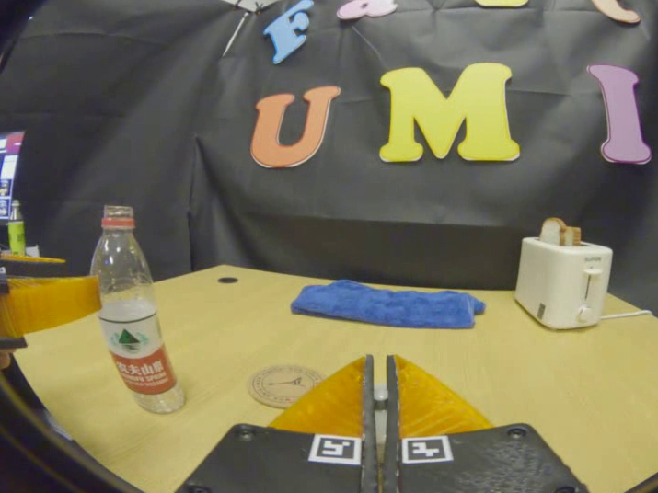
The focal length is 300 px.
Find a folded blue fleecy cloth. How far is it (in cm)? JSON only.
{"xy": [386, 304], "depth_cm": 59.2}
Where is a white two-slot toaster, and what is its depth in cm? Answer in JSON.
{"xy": [560, 282], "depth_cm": 44.6}
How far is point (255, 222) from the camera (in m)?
0.95
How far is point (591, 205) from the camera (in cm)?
60.2
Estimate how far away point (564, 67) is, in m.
0.55
